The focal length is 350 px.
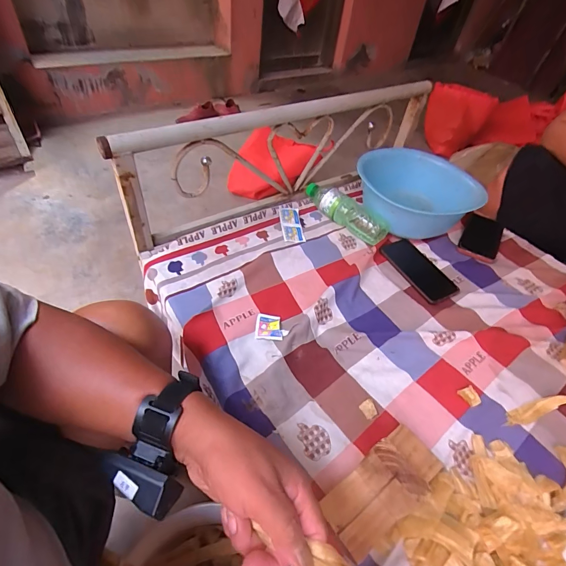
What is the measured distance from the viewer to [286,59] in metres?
2.07

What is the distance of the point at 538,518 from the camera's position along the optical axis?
16.05 inches

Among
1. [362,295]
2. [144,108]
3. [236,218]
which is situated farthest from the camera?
[144,108]

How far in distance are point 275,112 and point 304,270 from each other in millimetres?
301

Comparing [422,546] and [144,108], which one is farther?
[144,108]

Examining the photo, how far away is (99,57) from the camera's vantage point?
1305 mm

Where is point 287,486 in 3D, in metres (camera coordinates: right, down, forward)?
(0.004, 0.158, 0.270)

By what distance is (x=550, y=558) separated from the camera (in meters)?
0.40

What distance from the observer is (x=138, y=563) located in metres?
0.51

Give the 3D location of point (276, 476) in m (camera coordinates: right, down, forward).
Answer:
(-0.005, 0.146, 0.262)

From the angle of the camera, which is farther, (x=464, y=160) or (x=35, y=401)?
(x=464, y=160)

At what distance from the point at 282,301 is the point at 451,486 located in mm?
358

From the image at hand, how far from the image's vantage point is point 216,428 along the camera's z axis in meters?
0.28

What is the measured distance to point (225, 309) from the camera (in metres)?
0.60

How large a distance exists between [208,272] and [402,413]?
0.40 meters

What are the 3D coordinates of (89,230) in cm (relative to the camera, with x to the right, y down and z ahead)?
(-62.0, -16.7, 111.4)

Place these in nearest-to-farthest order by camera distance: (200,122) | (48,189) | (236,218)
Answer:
1. (200,122)
2. (236,218)
3. (48,189)

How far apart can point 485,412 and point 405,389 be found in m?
0.12

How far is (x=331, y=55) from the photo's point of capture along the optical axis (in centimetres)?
246.6

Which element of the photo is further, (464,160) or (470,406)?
(464,160)

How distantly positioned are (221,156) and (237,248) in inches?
26.91

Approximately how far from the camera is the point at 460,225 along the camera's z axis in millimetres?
820

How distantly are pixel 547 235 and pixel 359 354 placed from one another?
0.74 m
